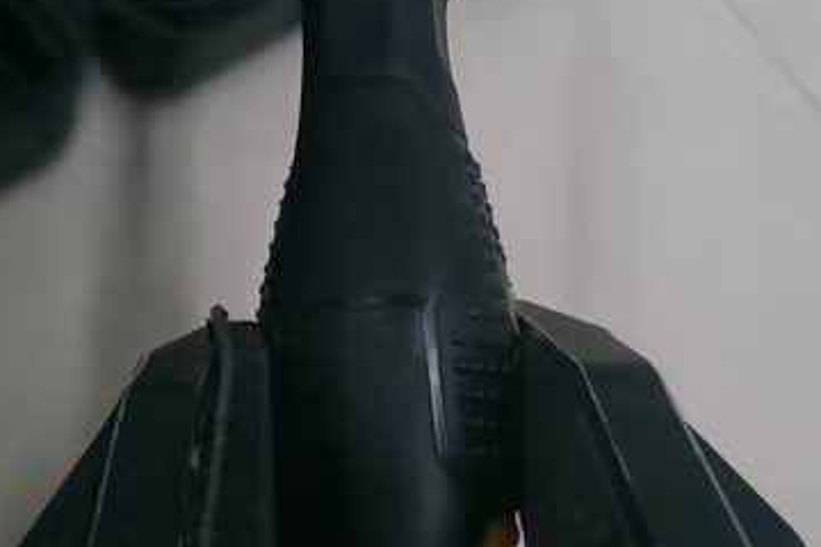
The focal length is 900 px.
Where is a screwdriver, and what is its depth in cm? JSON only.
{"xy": [388, 320], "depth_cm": 8.1}
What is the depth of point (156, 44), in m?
0.194
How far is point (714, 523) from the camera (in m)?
0.061
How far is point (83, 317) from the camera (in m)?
0.185
